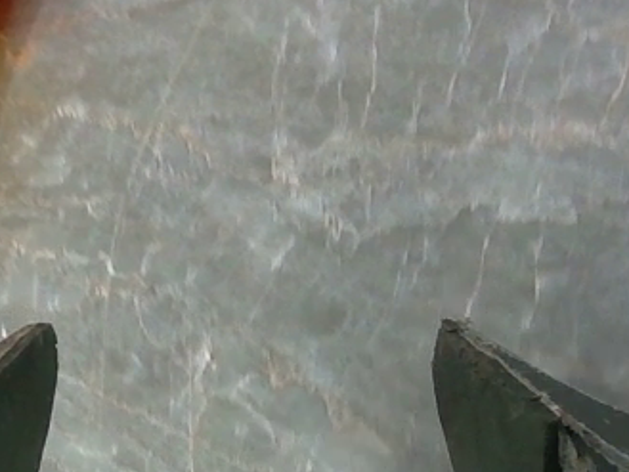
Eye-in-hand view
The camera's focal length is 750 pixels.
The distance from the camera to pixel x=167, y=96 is 0.281 meters.
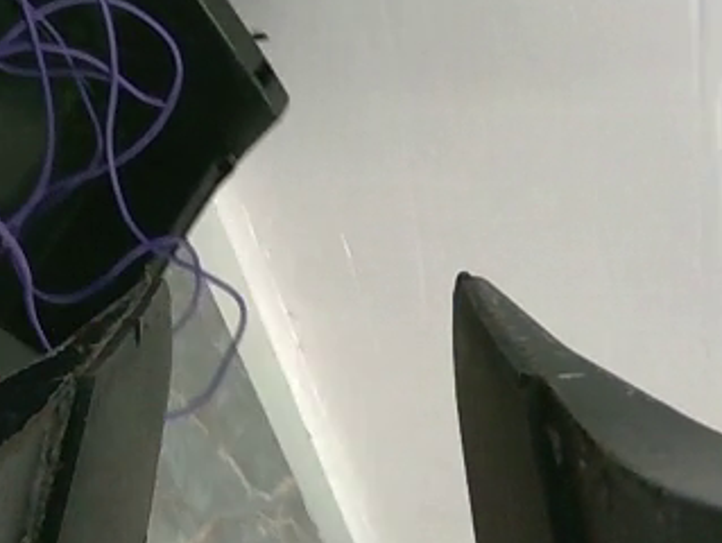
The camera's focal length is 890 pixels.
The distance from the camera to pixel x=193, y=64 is 0.258 meters.
